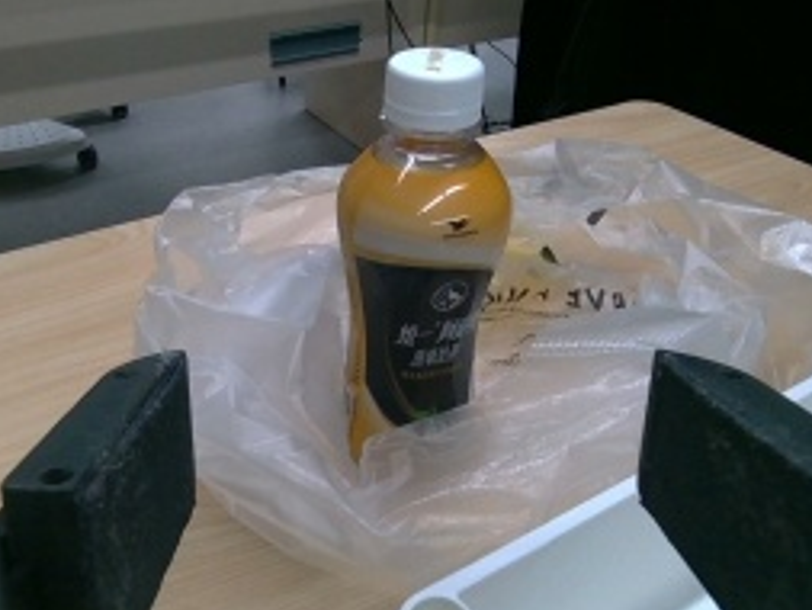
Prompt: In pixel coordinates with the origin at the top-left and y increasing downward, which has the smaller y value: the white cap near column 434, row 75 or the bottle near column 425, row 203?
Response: The white cap

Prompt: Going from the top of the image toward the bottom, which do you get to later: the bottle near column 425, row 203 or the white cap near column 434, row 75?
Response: The bottle

